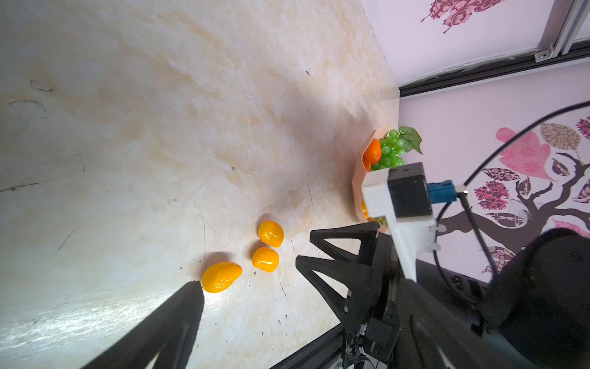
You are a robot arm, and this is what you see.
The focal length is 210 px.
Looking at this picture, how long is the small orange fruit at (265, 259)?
Based on the photo, the length of the small orange fruit at (265, 259) is estimated at 3.4cm.
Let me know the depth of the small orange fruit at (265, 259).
The small orange fruit at (265, 259) lies at roughly 24.3cm from the camera.
